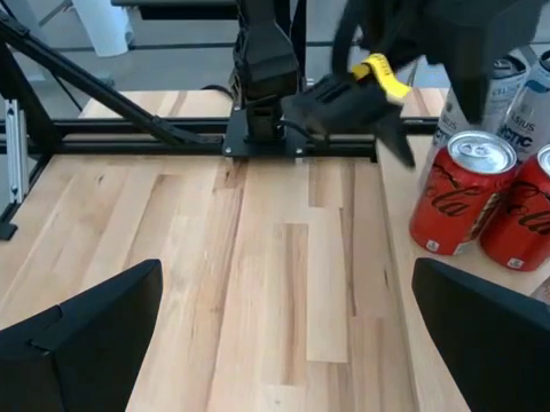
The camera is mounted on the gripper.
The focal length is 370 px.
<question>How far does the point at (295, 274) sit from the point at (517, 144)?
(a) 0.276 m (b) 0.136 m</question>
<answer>(a) 0.276 m</answer>
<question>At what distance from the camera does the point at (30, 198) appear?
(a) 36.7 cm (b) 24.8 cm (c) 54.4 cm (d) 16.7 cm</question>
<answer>(c) 54.4 cm</answer>
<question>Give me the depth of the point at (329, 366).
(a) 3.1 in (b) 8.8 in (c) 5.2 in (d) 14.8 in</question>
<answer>(d) 14.8 in</answer>
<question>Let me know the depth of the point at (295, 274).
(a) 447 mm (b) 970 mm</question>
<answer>(a) 447 mm</answer>
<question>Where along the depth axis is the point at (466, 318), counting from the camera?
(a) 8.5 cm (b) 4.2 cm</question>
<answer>(a) 8.5 cm</answer>
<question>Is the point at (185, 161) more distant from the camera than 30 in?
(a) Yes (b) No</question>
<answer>(b) No</answer>
